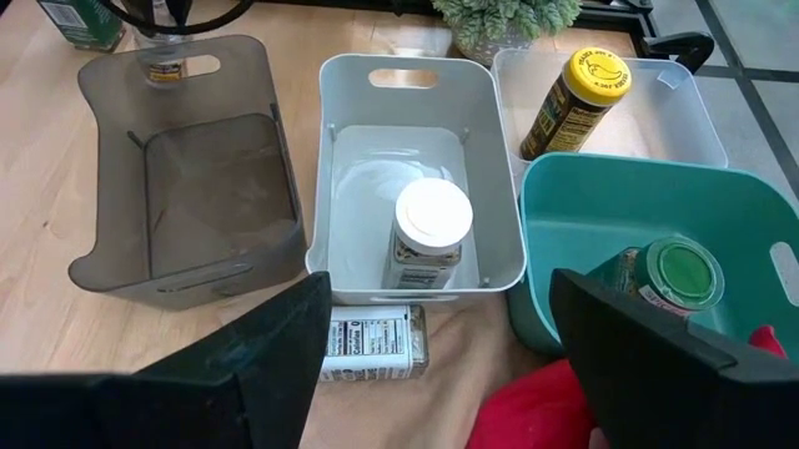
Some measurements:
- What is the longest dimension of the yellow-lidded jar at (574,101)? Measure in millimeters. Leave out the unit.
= 113
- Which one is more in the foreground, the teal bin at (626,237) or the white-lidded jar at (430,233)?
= white-lidded jar
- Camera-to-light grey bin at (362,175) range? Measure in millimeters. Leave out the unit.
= 372
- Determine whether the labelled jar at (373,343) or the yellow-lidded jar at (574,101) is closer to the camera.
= labelled jar
